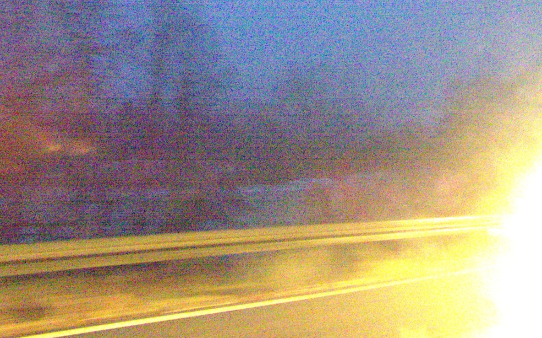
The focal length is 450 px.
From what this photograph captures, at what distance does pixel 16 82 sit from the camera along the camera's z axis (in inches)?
934

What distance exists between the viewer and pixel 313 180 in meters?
32.9

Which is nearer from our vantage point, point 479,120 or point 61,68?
point 479,120

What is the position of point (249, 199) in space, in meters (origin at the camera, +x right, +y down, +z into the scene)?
(-2.03, 2.80, 42.45)

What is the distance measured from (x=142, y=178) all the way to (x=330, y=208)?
13.1 metres

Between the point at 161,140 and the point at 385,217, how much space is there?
24.6m

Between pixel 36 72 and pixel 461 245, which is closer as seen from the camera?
pixel 461 245

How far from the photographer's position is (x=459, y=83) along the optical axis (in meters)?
57.1

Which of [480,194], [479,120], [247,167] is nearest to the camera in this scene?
[480,194]

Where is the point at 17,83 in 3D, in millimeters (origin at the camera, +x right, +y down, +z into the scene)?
(-13391, -4308, 23669)

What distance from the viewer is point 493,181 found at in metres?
47.0

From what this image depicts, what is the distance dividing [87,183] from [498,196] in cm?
1779

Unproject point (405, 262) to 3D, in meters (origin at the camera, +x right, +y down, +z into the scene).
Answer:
(2.19, 1.47, 7.37)

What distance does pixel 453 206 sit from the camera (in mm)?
12965

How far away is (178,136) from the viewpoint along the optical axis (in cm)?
3735

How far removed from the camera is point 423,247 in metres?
9.04

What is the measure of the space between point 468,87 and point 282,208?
26.4 meters

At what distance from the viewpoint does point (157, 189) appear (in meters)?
31.4

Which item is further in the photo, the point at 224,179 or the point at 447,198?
the point at 224,179

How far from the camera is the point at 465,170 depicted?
18676 millimetres

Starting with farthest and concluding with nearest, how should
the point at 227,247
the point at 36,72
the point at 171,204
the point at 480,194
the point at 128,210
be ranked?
the point at 171,204 > the point at 128,210 > the point at 36,72 > the point at 480,194 > the point at 227,247

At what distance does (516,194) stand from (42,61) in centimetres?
2288

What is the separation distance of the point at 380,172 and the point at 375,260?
4218cm
